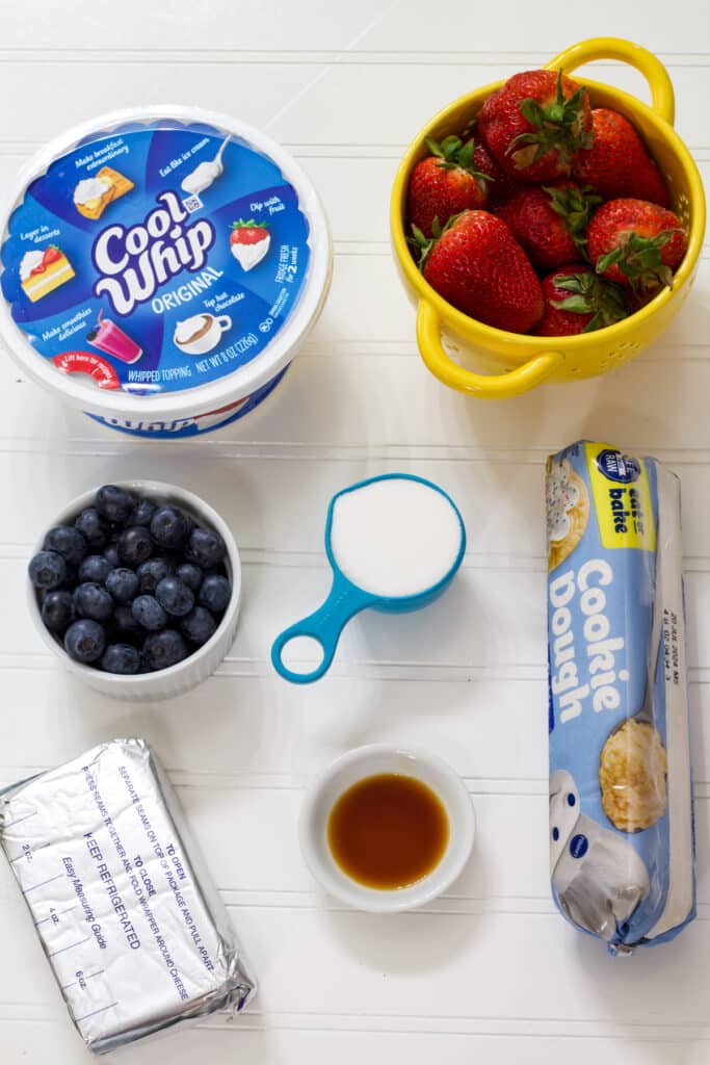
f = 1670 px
Q1. Please estimate the real-world length of the fresh strawberry at [482, 270], taking its longest visible dimension. Use inches.
A1. 2.4

Q2. Bigger in real life: the plastic measuring cup or the pillsbury cookie dough package?
A2. pillsbury cookie dough package

Q3. I need the width of the white ribbed ramekin. Use inches.
A3. 3.5

Q4. Does the fresh strawberry at [482, 270] measure less than 1 in from side to side? (Y/N)
A4. N

Q5. In the real world, how wide is the white bowl of vanilla extract at [387, 829]? Use inches.
A5. 2.8

